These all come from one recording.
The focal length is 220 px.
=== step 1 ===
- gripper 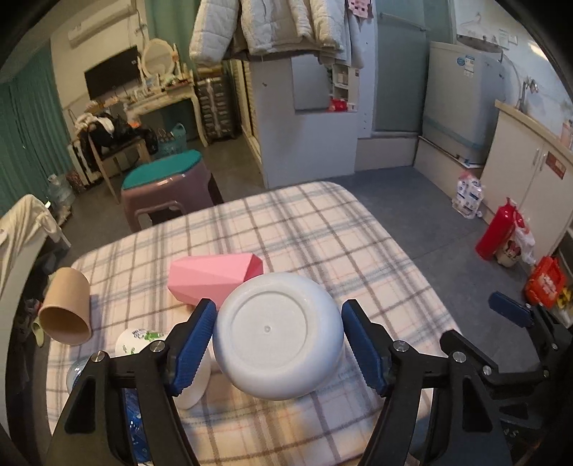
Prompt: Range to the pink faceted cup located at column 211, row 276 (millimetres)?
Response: About 202 millimeters

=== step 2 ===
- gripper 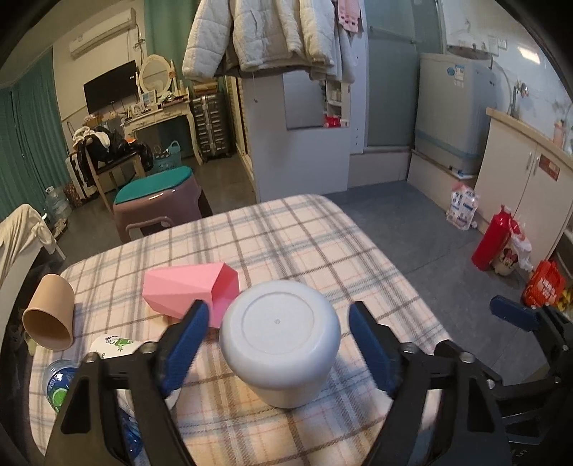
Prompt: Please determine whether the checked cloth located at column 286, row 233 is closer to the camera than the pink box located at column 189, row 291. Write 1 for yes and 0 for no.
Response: 0

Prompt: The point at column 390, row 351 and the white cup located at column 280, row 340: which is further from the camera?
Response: The white cup located at column 280, row 340

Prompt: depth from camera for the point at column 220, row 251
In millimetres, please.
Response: About 306 millimeters

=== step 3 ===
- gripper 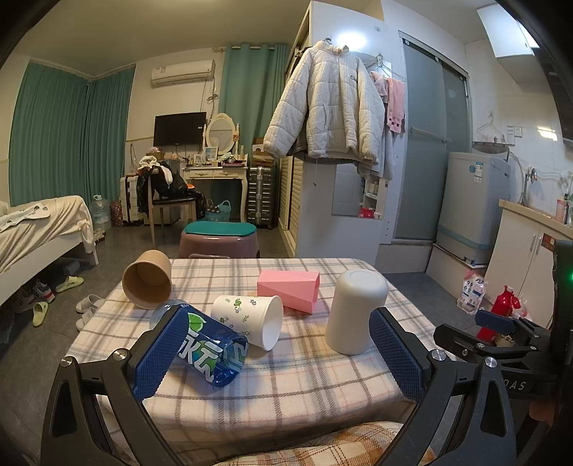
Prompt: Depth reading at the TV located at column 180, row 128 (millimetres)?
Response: About 2387 millimeters

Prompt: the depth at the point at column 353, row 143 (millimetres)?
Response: About 1017 millimeters

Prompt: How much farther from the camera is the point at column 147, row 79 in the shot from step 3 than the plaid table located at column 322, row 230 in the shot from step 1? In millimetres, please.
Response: 1754 millimeters

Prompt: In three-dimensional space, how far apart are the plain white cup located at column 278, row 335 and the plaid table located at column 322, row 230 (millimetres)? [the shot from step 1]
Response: About 238 millimeters

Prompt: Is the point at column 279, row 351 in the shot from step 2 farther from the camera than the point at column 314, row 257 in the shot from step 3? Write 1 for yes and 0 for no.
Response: 0

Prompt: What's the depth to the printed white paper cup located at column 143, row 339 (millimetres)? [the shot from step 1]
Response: About 158 millimeters

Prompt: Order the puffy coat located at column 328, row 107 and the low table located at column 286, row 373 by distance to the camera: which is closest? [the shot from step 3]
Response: The low table

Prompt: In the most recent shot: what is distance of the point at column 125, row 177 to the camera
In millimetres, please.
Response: About 2193 millimeters

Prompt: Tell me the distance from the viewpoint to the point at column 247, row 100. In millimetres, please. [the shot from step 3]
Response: About 2378 millimeters

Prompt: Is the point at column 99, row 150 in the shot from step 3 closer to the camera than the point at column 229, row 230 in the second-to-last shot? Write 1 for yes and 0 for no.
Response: 0

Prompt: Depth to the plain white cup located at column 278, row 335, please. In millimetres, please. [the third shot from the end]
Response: About 93 millimeters

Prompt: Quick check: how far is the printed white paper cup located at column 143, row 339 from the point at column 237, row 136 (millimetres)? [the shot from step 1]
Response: About 2369 millimeters

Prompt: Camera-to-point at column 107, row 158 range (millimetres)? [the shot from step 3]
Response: About 2392 millimeters

